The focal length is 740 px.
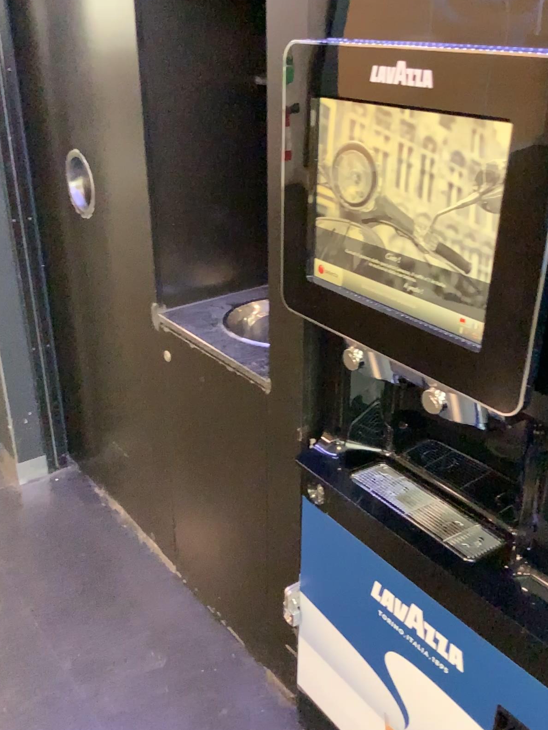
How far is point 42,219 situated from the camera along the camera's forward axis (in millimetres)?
2368

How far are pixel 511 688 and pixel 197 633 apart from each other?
110 centimetres

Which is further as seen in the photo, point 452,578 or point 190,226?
point 190,226

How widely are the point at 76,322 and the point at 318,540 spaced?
128 centimetres

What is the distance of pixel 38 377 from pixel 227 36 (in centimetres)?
134

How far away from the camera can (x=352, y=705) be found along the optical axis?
1.52m

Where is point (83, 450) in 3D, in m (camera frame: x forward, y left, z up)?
(2.70, 0.70, -0.31)

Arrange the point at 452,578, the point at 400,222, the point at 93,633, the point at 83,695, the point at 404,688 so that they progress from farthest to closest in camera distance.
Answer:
the point at 93,633
the point at 83,695
the point at 404,688
the point at 452,578
the point at 400,222

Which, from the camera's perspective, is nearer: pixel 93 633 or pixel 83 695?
pixel 83 695

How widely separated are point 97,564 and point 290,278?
1365 millimetres

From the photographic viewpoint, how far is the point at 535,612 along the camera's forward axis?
105 cm

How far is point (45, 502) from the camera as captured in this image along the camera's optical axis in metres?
2.55

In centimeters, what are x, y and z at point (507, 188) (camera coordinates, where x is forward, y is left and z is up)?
(83, -27, 20)

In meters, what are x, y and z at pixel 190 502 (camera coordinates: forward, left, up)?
(2.04, 0.23, -0.38)

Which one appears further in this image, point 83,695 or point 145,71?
point 83,695

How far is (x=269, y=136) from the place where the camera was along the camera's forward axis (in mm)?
1402

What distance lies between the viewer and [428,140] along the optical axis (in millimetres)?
935

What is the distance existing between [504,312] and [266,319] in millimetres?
809

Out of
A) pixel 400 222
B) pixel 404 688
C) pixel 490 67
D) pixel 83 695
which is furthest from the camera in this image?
pixel 83 695

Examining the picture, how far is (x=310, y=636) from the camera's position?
1.61 meters

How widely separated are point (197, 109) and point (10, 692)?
1513 millimetres

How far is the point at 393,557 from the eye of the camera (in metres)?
1.28

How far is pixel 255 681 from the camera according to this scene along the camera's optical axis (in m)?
1.88
